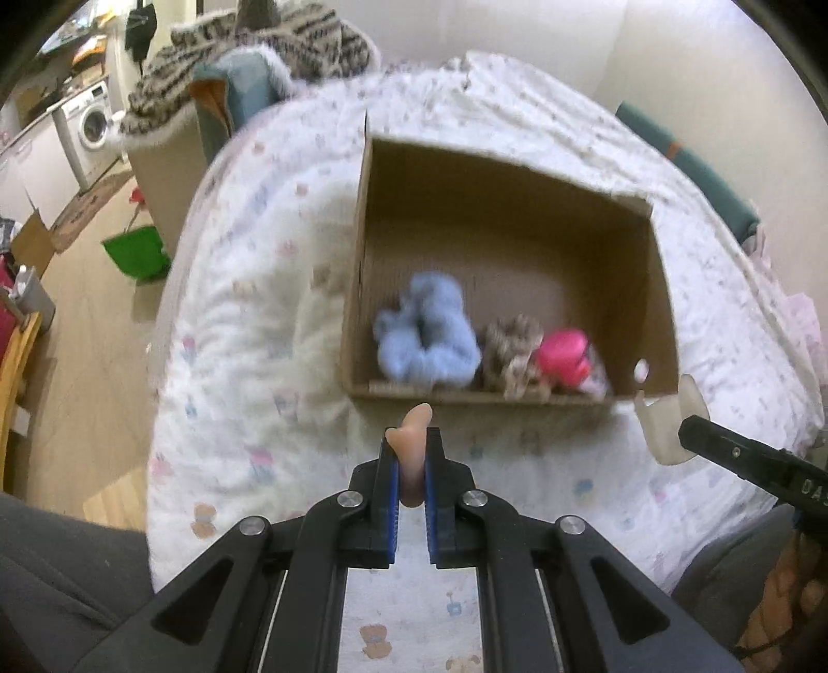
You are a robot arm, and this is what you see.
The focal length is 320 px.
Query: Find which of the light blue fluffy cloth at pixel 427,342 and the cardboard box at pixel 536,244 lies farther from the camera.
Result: The cardboard box
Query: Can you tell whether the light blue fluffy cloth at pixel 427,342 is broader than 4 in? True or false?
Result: False
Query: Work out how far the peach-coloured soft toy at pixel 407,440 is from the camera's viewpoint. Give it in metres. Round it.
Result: ~0.11 m
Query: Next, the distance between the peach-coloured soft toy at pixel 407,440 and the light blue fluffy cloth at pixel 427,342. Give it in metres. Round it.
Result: ~0.14 m
